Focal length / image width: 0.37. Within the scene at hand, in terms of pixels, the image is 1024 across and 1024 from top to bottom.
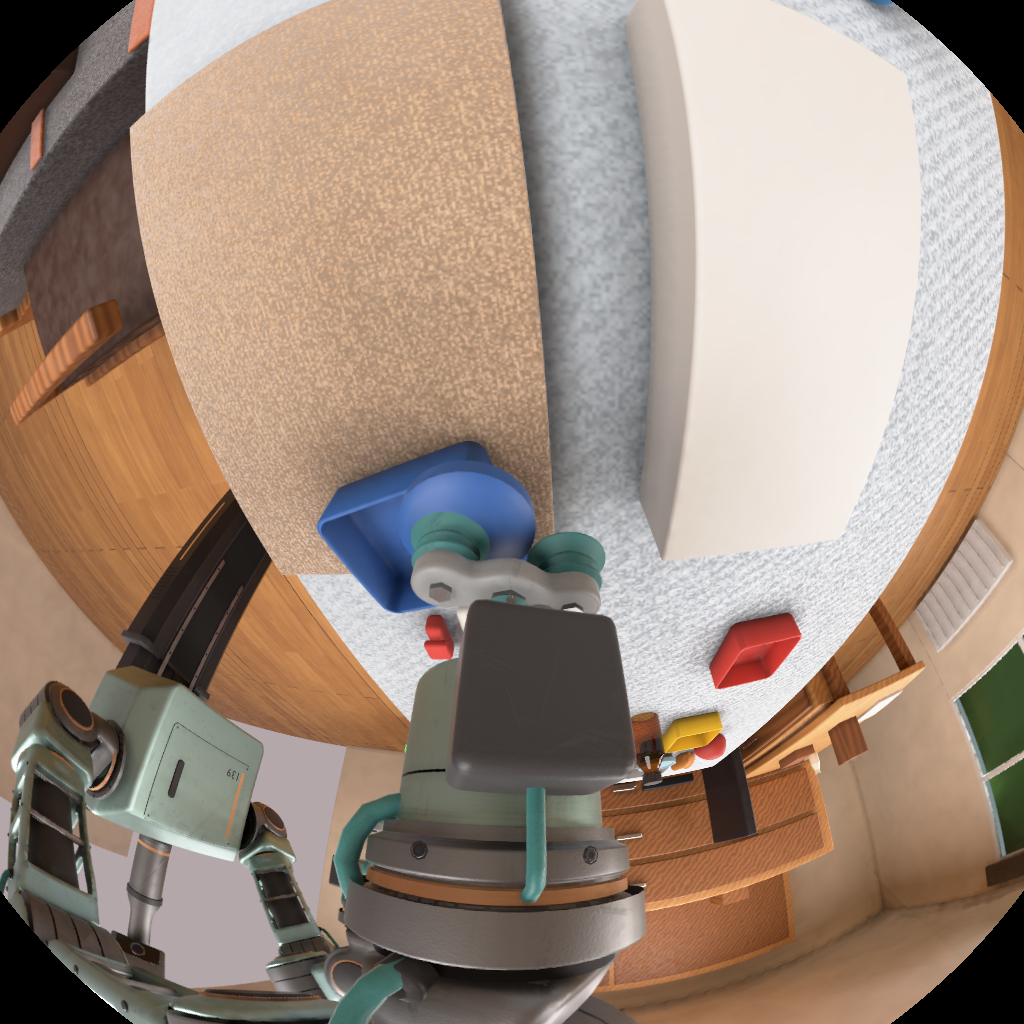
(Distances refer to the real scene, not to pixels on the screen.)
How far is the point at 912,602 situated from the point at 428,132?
4071mm

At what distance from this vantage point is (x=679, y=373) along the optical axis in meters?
0.152

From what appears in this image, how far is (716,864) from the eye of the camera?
1448 mm

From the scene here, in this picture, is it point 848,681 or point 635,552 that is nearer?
point 635,552

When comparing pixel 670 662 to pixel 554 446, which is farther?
pixel 670 662

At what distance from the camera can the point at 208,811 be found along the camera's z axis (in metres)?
0.342

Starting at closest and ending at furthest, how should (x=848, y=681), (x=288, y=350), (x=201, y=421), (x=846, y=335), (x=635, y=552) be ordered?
(x=846, y=335) → (x=288, y=350) → (x=201, y=421) → (x=635, y=552) → (x=848, y=681)

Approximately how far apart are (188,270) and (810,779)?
11.564 ft

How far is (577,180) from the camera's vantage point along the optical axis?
0.135m

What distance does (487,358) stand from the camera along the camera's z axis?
17.0 cm

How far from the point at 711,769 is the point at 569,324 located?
2.524 meters

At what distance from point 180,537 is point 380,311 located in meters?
2.290

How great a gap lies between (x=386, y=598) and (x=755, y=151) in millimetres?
304

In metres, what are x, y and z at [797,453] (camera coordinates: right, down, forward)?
(0.147, -0.030, 0.158)

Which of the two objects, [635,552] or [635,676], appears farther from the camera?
[635,676]

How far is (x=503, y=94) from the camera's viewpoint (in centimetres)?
9.0

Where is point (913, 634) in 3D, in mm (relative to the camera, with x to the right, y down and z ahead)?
(3679, 1123, 1990)

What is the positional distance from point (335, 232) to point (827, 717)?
2.110 m

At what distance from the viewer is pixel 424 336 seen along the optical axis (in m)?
0.163

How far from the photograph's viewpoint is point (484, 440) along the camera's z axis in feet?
0.647

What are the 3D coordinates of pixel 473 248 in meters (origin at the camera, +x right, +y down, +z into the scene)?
(-0.016, -0.113, 0.137)

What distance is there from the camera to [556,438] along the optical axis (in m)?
0.227

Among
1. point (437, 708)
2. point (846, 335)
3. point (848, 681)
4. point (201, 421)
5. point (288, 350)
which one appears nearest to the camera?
point (437, 708)
